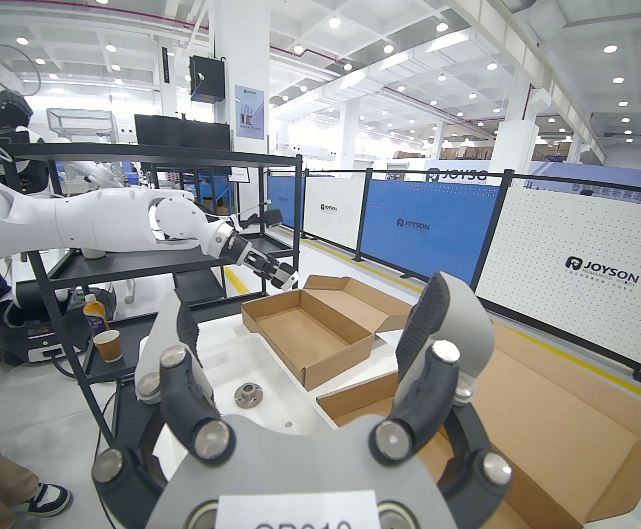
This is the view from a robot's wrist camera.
Prompt: I want to know how far the bottle seen at (96, 313) is from the surface at (413, 68).
Response: around 4.92 m

Prompt: I want to know how far the surface at (404, 109) is from the paper cup seen at (109, 345).
Response: around 6.59 m

Prompt: I want to know how far the surface at (374, 77) is from the surface at (265, 26).
Response: around 3.22 m

Prompt: I want to know how far the surface at (442, 416) is from the surface at (323, 56).
Response: around 5.16 m

Prompt: From the camera, how far is the paper cup seen at (109, 345)?
Response: around 0.73 m

Prompt: What's the camera's distance to the surface at (404, 109)?
Response: around 5.43 m

Prompt: what depth is the surface at (323, 56) at
Response: around 3.91 m

